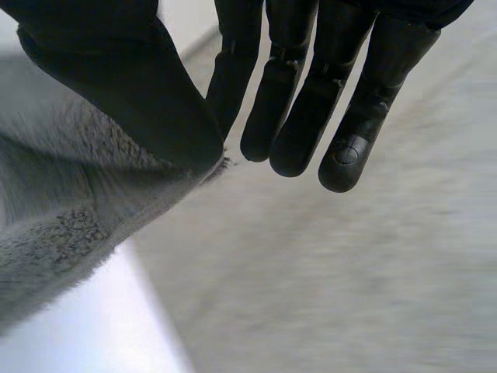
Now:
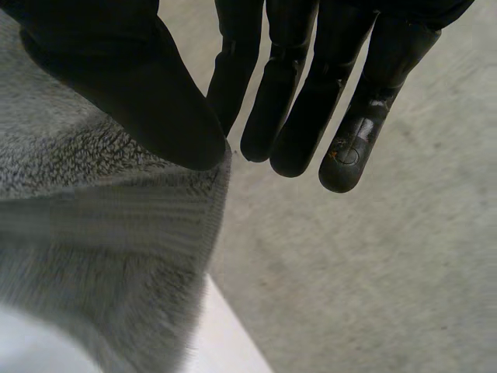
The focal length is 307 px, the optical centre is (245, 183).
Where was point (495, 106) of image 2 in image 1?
out of view
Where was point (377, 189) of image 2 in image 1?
[481, 356]
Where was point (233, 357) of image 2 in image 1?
out of view
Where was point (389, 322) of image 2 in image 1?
out of view
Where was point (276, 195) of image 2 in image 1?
[334, 359]
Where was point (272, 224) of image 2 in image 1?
out of view
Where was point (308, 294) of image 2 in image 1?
out of view
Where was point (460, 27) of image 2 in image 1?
out of view
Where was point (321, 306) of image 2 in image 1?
out of view
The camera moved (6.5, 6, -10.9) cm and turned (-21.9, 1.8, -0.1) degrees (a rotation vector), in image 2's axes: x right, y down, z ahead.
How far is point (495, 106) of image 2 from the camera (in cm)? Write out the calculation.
Match in image 1: out of view, so can't triangulate
Depth: about 59.4 cm
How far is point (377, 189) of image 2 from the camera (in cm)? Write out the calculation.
Match in image 1: (481, 356)
Lens distortion: small
Corrected for the turn = (481, 356) rotated by (21.9, -1.8, 0.1) degrees = (439, 222)
Disparity in x = 439 - 377 = 62 px
Pixels from centre = 439 - 245 = 194 px
Depth = (focal length * move right - pixels from centre * move ahead) / disparity = (307 * 6.5 - 194 * (-10.9)) / 62 = (1995.5 - (-2114.6)) / 62 = 4110.1 / 62 = 66.3 cm
